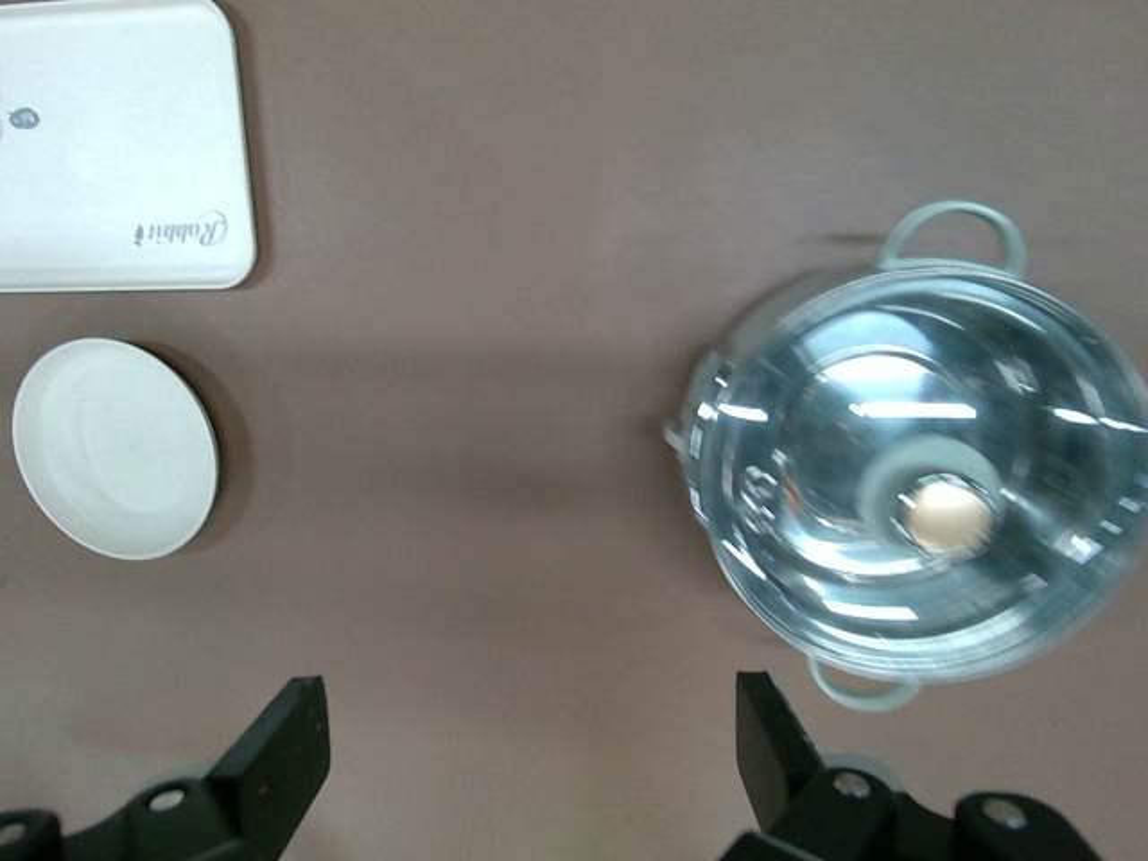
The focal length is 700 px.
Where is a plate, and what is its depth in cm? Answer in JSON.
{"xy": [119, 449], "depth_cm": 62.5}
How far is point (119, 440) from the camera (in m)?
0.623
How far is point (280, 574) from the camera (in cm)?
62.6
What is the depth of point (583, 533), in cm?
56.8
